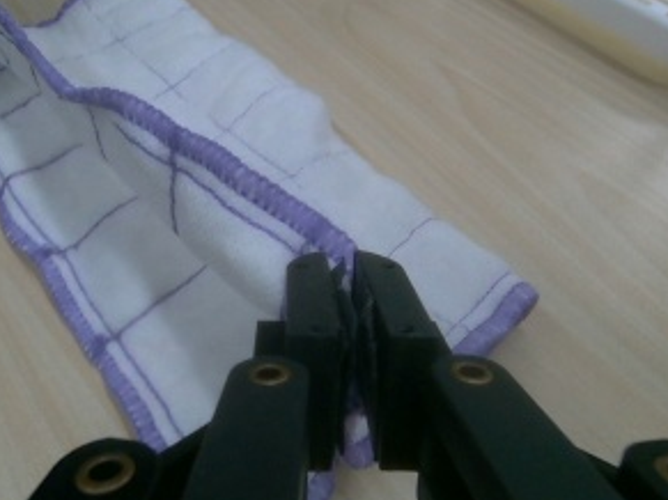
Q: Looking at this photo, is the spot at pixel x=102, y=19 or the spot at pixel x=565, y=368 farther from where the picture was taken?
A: The spot at pixel x=102, y=19
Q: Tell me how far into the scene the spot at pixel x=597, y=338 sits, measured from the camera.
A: About 179 mm
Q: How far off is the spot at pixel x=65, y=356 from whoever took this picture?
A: About 160 mm
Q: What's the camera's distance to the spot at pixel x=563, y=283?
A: About 191 mm
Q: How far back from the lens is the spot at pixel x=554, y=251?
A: About 198 mm
